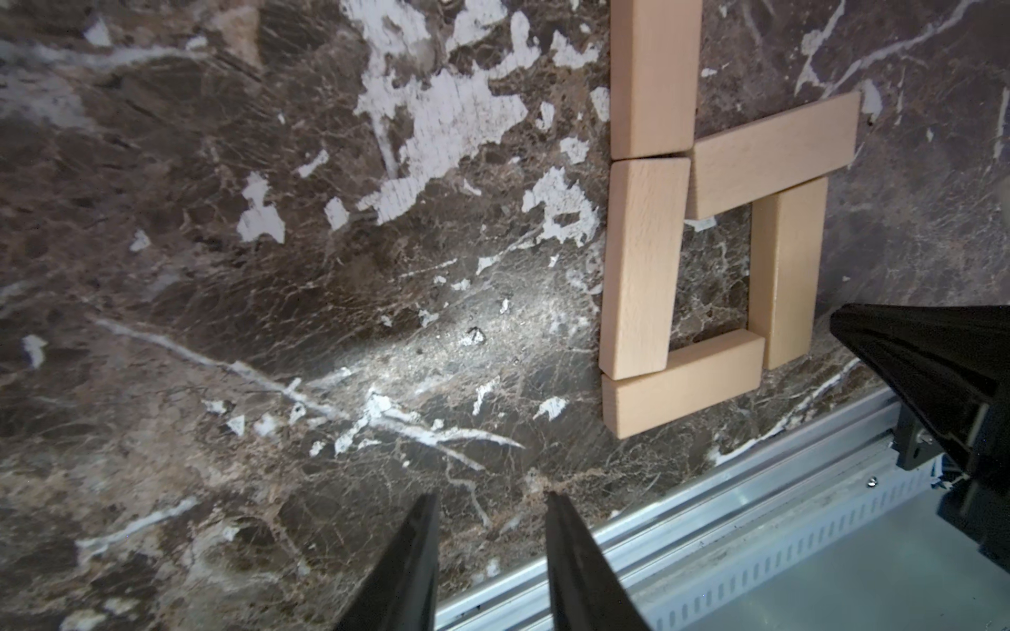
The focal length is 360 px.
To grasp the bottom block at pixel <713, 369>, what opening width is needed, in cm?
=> Maybe 3.3 cm.
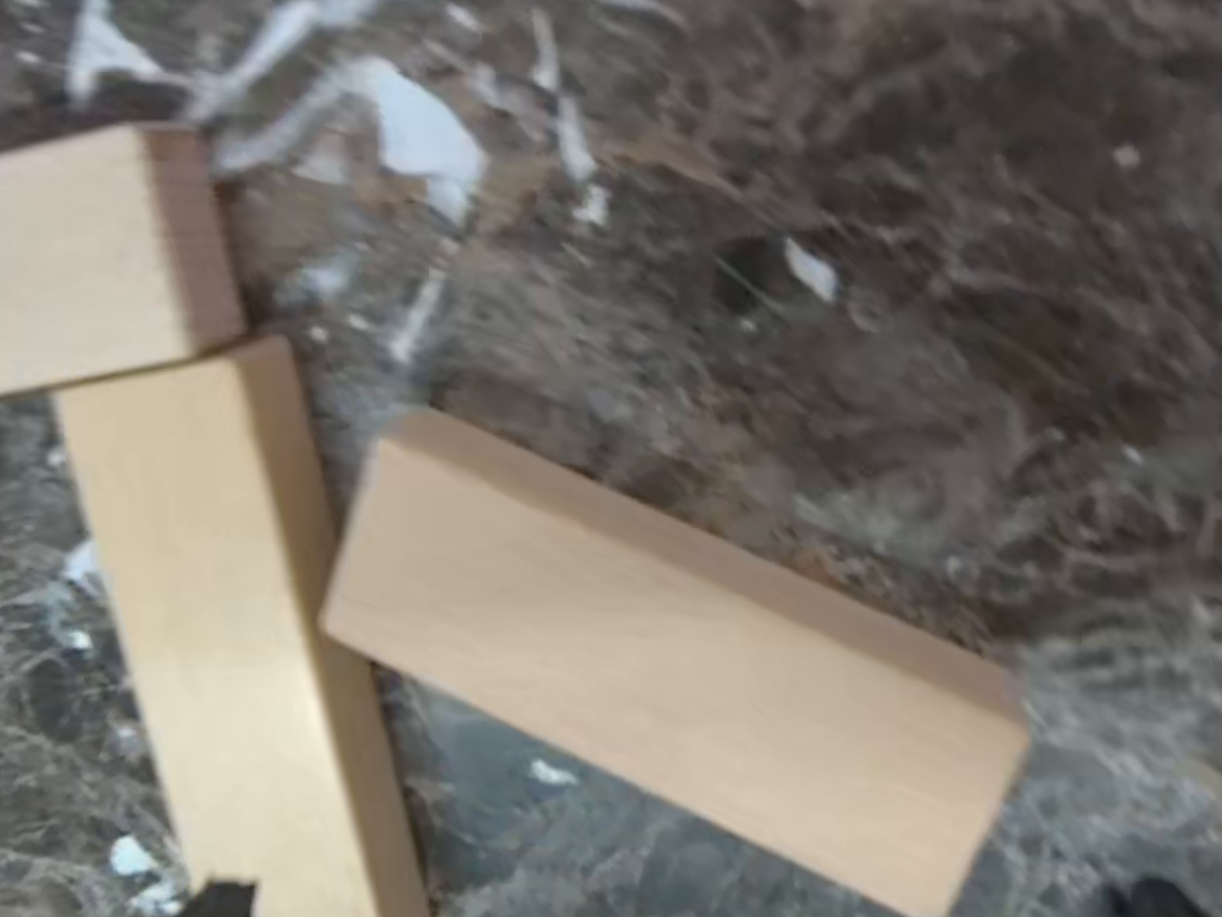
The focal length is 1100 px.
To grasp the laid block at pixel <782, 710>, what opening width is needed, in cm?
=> Maybe 3.2 cm.
